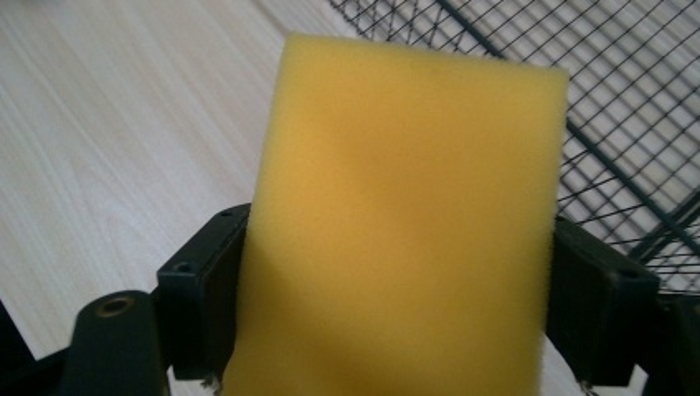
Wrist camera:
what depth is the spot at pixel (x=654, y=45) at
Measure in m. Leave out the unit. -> 0.219
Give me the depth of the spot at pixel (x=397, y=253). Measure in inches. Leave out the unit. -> 2.8
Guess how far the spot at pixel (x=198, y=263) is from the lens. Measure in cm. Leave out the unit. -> 6.4
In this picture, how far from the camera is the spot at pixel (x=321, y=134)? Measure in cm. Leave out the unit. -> 7.4
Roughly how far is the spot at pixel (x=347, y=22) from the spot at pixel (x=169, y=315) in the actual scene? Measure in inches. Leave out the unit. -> 8.4
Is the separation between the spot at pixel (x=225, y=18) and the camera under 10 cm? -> nope
